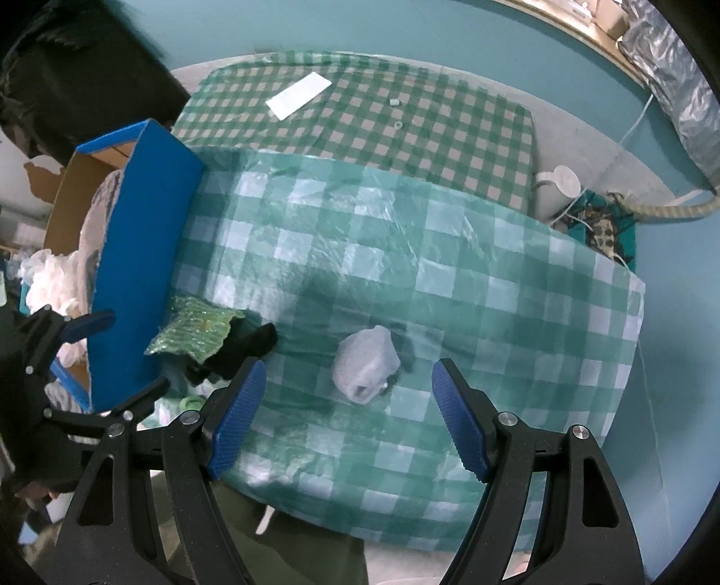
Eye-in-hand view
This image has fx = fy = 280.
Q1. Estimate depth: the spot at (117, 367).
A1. about 20.3 centimeters

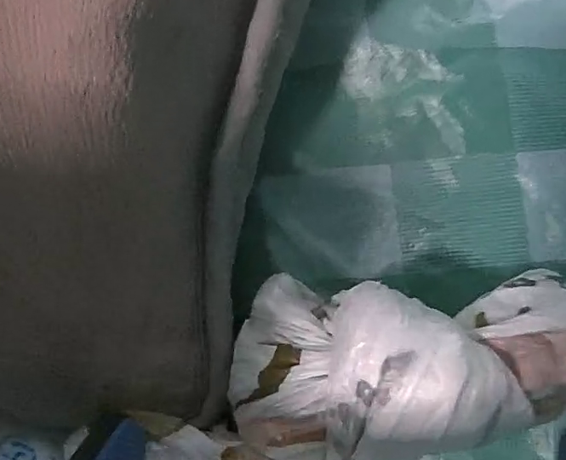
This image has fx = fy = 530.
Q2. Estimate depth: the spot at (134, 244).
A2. about 9.9 centimeters

